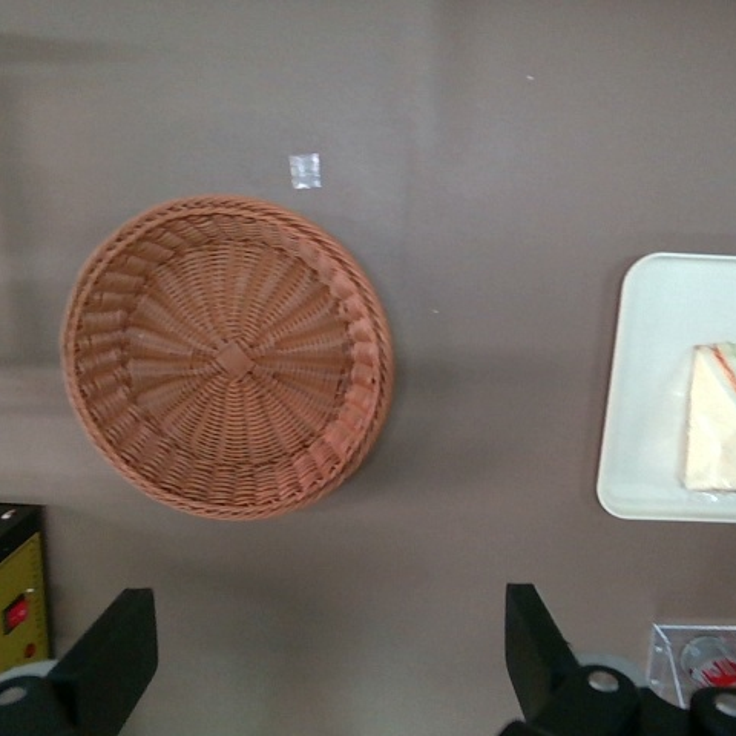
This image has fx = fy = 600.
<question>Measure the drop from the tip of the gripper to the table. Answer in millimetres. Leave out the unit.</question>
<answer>421</answer>
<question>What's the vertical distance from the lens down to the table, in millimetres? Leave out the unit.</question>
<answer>569</answer>
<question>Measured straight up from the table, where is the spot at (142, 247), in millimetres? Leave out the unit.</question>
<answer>42</answer>
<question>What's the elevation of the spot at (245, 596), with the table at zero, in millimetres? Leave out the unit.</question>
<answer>0</answer>
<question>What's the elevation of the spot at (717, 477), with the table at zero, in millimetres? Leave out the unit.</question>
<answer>22</answer>
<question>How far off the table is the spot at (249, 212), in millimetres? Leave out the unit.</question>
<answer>59</answer>
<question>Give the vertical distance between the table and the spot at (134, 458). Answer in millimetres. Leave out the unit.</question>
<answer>44</answer>
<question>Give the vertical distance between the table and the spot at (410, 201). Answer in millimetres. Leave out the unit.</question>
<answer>0</answer>
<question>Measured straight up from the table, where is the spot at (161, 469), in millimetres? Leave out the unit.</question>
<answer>38</answer>
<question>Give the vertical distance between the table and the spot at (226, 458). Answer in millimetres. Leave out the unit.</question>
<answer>15</answer>
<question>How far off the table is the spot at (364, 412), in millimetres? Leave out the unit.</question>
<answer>50</answer>
